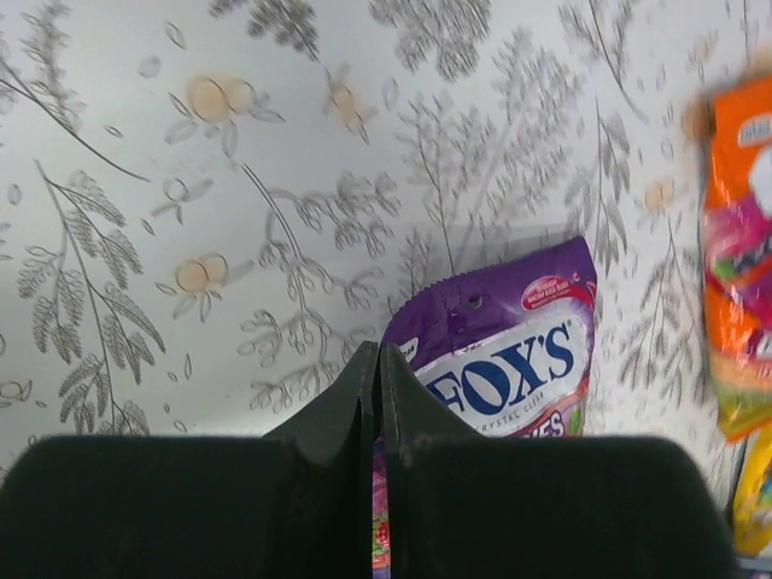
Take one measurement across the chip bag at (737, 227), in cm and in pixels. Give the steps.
Physical size ≈ 17.7 cm
Edges: (737, 89), (737, 439)
Apparent size = 439 - 89 = 350 px
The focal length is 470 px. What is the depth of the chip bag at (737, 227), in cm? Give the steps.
Distance from the camera = focal length · physical size / apparent size = 470 · 17.7 / 350 = 23.8 cm
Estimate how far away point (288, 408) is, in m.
0.184
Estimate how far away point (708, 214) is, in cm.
22.3
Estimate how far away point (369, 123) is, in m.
0.165
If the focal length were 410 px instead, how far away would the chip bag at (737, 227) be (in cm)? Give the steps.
Distance from the camera = focal length · physical size / apparent size = 410 · 17.7 / 350 = 20.7 cm
